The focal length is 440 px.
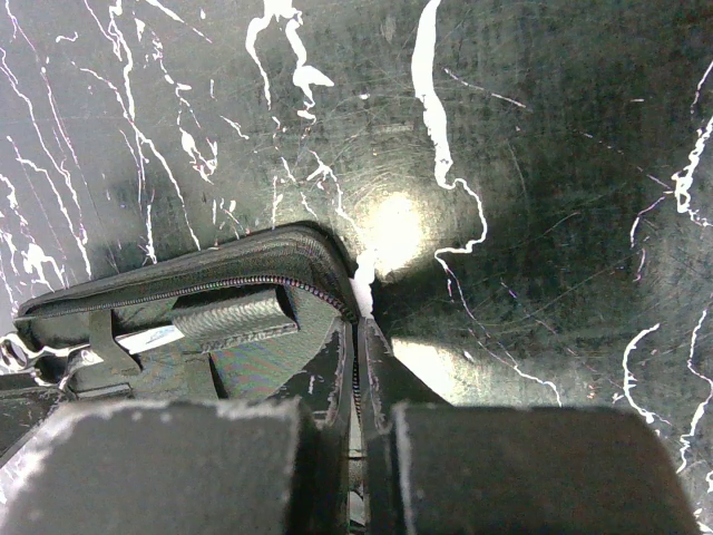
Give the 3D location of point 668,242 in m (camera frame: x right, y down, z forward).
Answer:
(0.077, -0.007, 0.107)

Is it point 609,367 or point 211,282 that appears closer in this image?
point 609,367

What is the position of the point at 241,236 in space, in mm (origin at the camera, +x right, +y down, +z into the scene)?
(-45, -13, 165)

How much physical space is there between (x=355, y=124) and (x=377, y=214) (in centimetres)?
2.8

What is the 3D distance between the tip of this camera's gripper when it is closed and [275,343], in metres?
0.036

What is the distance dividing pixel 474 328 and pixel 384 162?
0.059 m

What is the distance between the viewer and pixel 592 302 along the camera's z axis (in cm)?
12.0

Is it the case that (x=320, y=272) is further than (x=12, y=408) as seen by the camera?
No

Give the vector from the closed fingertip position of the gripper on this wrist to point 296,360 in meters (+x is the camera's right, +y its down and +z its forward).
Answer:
(-0.022, 0.014, 0.016)

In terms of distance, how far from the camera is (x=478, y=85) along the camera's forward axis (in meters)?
0.114

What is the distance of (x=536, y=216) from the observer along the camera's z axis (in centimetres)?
11.9

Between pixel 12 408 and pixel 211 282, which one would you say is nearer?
pixel 211 282

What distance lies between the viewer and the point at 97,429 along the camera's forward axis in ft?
0.107

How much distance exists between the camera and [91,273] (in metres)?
0.214

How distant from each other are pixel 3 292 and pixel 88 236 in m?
0.104

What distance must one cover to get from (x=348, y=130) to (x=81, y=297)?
160 mm

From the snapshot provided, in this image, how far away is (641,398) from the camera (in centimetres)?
12.3

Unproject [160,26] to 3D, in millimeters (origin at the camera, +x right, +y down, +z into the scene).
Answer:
(-69, -85, 149)

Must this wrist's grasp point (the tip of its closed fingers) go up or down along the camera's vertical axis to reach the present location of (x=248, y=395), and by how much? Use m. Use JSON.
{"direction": "down", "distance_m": 0.032}

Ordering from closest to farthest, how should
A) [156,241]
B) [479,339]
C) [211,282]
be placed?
[479,339], [211,282], [156,241]

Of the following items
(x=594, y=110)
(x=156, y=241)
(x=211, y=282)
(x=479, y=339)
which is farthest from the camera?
(x=156, y=241)

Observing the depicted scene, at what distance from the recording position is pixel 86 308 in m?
0.197

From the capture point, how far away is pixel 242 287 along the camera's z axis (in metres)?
0.162

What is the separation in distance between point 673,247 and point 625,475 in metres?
0.100

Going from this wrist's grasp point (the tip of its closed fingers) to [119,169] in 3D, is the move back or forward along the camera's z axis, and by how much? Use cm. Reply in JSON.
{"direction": "forward", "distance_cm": 3.2}

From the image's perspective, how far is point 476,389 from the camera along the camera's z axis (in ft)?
0.475
